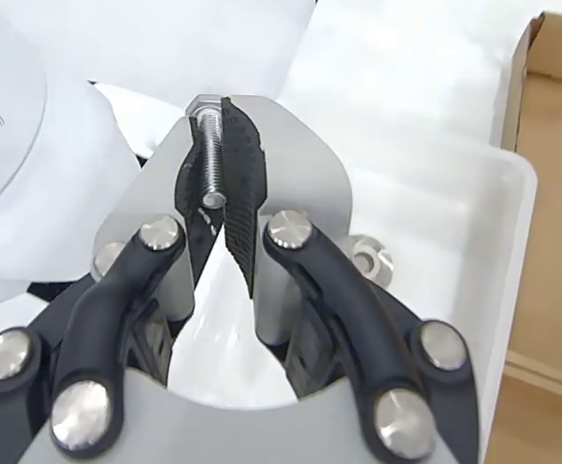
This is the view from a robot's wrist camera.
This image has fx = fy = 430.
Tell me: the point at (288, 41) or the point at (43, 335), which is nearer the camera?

I'd say the point at (43, 335).

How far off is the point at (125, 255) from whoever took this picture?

3.3 inches, roughly.

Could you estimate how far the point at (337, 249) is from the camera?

Estimated at 3.5 inches.

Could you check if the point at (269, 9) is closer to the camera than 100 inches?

Yes.

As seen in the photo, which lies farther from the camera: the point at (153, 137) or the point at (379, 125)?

The point at (153, 137) sits farther back.

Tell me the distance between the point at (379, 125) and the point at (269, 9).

I'd say 38.3 inches.

